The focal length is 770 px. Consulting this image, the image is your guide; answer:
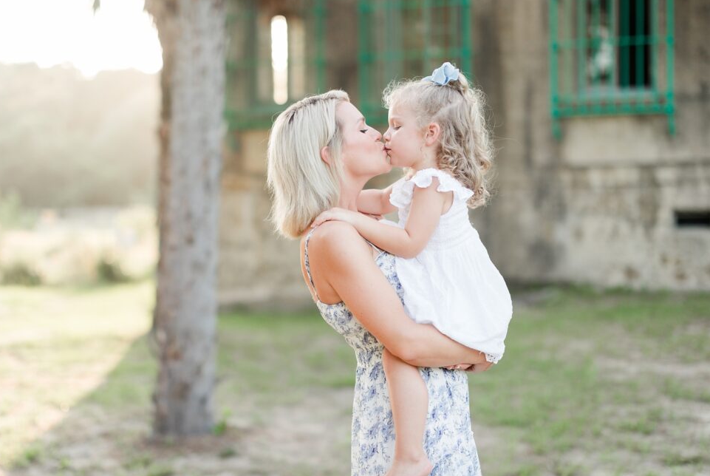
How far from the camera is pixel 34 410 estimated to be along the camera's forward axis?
20.8ft

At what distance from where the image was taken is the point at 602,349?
7.35 m

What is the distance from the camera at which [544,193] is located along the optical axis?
9.86 m

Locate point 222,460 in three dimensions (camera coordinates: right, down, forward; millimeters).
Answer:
(-877, 1465, 5119)

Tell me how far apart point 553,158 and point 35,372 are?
649 centimetres

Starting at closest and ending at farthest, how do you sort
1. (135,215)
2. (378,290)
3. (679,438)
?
(378,290), (679,438), (135,215)

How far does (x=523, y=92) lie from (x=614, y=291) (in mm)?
2741

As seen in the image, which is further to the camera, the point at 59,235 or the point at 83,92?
the point at 83,92

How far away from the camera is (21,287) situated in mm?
14700

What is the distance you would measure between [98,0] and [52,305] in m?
8.19

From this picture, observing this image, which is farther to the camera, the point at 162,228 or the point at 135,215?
the point at 135,215

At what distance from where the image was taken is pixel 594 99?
953cm

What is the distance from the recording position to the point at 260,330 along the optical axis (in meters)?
9.27

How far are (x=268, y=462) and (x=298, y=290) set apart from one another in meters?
5.29

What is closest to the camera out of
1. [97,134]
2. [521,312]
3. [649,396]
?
[649,396]

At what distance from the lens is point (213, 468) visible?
16.3 ft

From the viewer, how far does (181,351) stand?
17.8 ft

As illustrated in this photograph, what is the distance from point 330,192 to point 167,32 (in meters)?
3.70

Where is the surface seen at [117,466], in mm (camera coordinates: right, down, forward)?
(-1542, 1482, 5046)

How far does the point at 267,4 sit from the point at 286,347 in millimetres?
4259

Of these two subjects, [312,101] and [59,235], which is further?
[59,235]

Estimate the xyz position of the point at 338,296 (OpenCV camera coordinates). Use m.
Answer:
(-0.05, 0.16, 2.20)

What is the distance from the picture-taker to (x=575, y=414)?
223 inches
